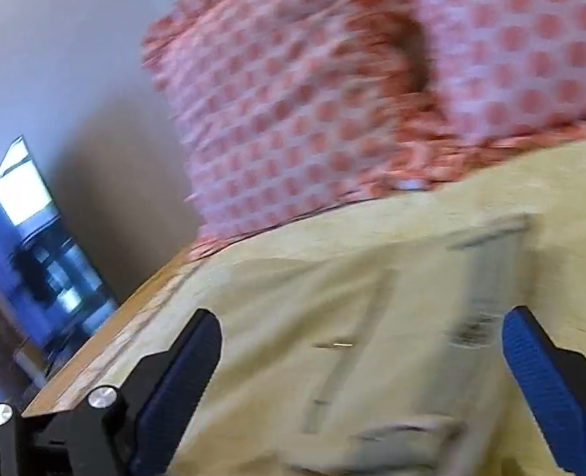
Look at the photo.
Check which of the spot at (262, 158) and the spot at (482, 269) is farther from the camera. Answer in a sentence. Comparing the spot at (262, 158) with the spot at (482, 269), the object at greater depth is the spot at (262, 158).
what is distance of the spot at (67, 196) to the camera
In cm, please. Answer in a sentence. From the viewpoint of this photo, the spot at (67, 196) is 118 cm away.
What distance is the spot at (318, 144) from the camera at (cm)? Answer in a sentence. The spot at (318, 144) appears at a camera distance of 54 cm.
Using depth, how far is the spot at (121, 238) from the spot at (67, 196) (cm)? Answer in a sentence. The distance of the spot at (121, 238) from the spot at (67, 196) is about 27 cm.
Determine whether the spot at (137, 339) is located at a distance greater than 80 cm from the camera. (yes/no) No.
